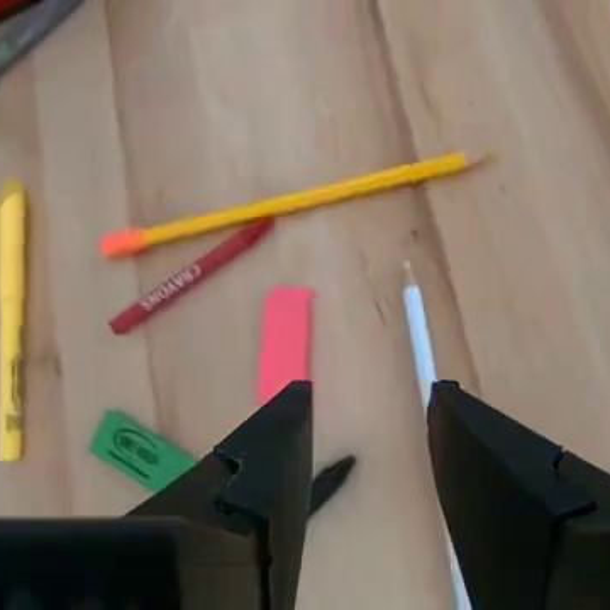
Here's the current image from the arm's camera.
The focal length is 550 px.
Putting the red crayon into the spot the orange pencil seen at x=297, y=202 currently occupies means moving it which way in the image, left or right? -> Right.
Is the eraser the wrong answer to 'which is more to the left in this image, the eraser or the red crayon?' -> Yes.
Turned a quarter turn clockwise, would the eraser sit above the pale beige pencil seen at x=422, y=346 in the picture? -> Yes.
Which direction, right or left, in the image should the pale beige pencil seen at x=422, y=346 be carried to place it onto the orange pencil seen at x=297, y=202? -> Left.
